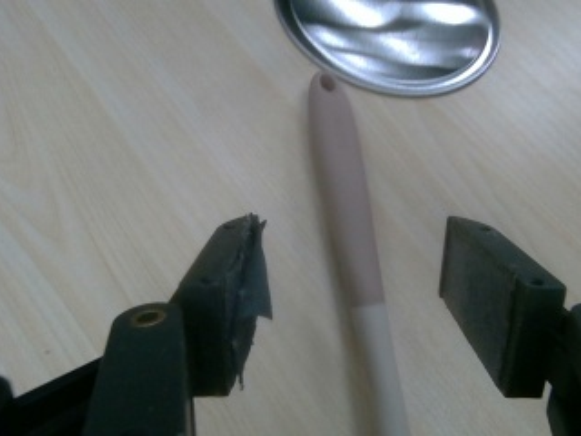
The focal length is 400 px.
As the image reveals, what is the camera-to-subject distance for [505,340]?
0.232ft

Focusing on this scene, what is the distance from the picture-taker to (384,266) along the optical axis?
0.614ft

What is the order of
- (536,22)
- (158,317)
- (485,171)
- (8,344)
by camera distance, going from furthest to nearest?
(536,22)
(485,171)
(8,344)
(158,317)

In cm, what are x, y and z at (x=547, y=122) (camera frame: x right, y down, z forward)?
(15.7, -5.8, 23.0)

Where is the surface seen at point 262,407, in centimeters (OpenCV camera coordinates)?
(-1.1, 7.7, 16.1)

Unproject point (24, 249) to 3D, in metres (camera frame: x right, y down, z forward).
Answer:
(-0.113, 0.014, 0.175)

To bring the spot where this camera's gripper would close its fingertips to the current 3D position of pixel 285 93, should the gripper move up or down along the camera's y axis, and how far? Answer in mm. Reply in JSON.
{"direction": "up", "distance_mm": 75}

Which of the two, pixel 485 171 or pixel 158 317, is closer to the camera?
pixel 158 317

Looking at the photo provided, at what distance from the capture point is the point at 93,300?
6.69 inches

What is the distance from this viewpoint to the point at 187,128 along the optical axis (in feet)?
0.67

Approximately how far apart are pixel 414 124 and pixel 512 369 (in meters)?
0.17

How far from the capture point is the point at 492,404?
169mm

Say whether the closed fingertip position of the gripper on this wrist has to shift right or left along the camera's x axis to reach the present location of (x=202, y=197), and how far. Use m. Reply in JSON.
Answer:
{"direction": "left", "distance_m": 0.058}

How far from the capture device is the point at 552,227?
0.668 feet

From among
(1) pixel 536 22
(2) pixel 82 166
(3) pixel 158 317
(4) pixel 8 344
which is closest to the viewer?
(3) pixel 158 317

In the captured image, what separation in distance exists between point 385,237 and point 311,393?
8.0 centimetres

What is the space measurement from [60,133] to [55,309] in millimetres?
85

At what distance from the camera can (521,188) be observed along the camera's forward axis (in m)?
0.21

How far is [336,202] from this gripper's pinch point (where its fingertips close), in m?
0.08

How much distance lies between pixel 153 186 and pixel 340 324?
4.26 inches

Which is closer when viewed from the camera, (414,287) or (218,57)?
(414,287)

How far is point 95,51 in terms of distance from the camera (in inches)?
8.48

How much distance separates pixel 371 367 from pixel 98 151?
0.16 metres

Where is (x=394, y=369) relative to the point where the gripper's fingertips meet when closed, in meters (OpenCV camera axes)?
(0.028, 0.058, 0.052)

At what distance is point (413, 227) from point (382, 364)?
69 millimetres

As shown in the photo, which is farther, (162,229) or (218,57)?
(218,57)

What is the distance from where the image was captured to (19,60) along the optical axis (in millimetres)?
209
